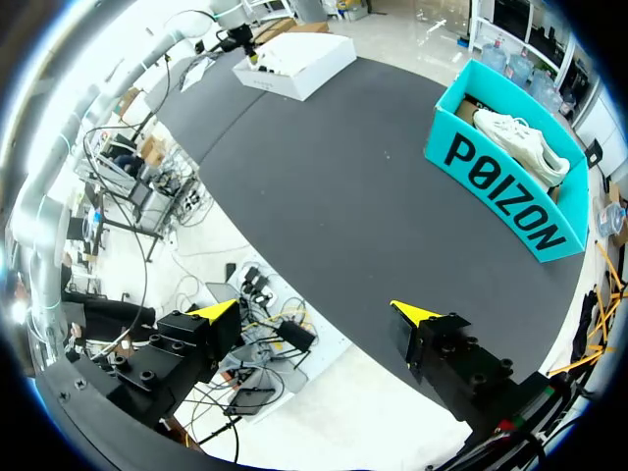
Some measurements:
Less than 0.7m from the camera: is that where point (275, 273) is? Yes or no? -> no
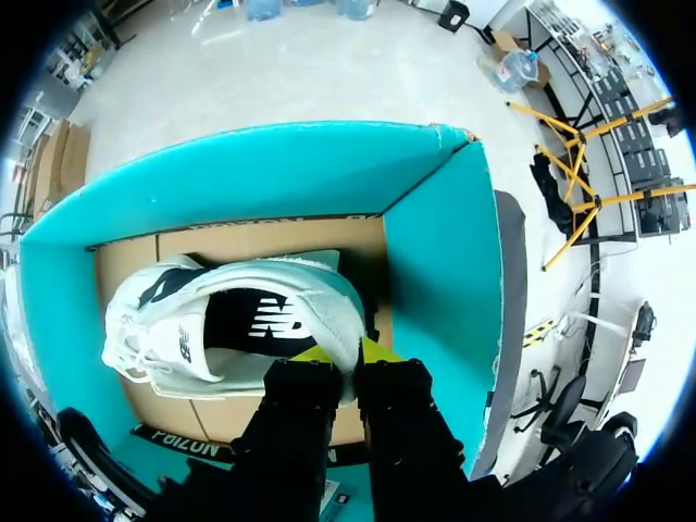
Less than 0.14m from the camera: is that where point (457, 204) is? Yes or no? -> yes
